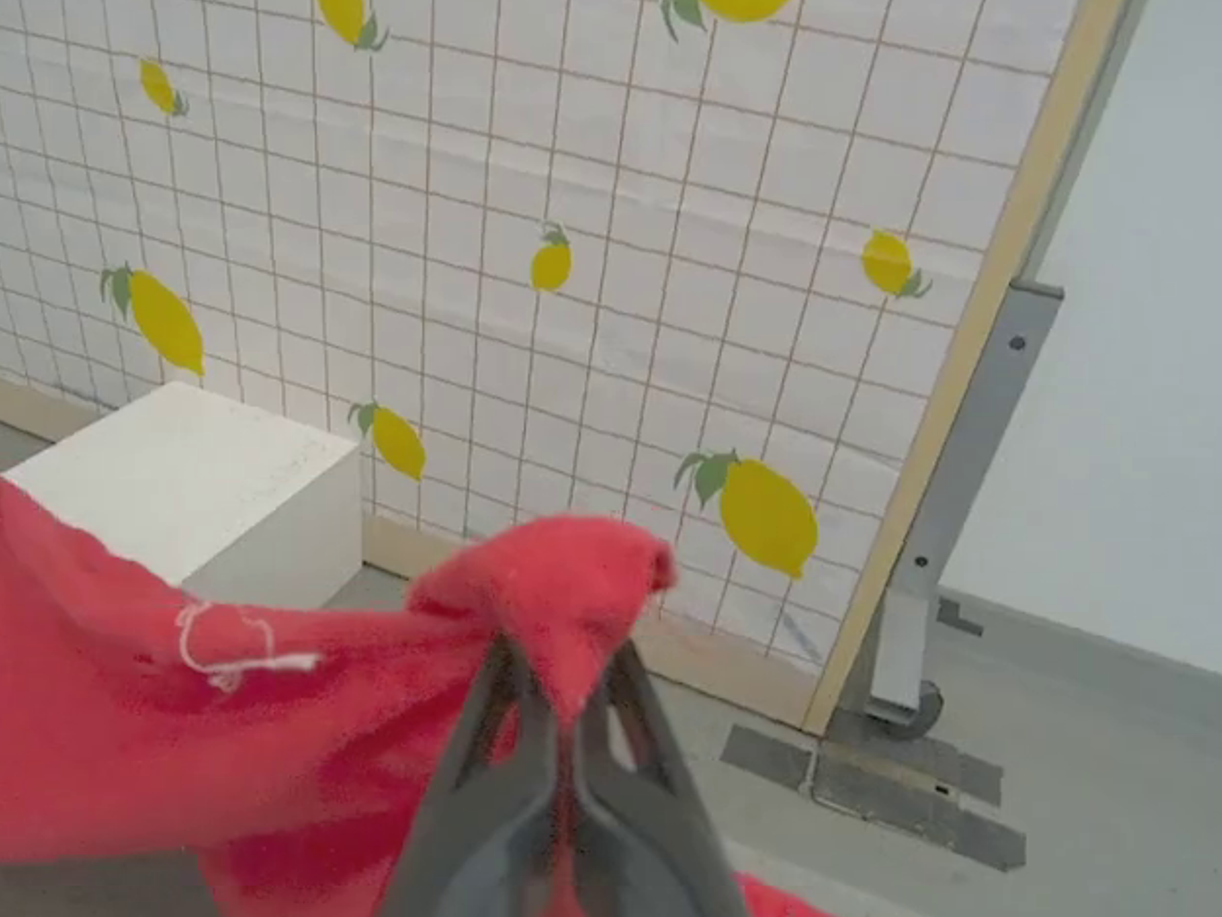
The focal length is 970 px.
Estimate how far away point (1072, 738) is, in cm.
85.2
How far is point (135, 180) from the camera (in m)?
0.836
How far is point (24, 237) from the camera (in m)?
0.933
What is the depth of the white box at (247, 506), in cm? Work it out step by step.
Actual size ≈ 28.0 cm
Opposite edges: (59, 441), (359, 546)
Apparent size = sqrt((359 - 59)^2 + (546 - 441)^2) = 318 px
Distance = focal length * actual size / apparent size = 970 * 28.0 / 318 = 85.4 cm
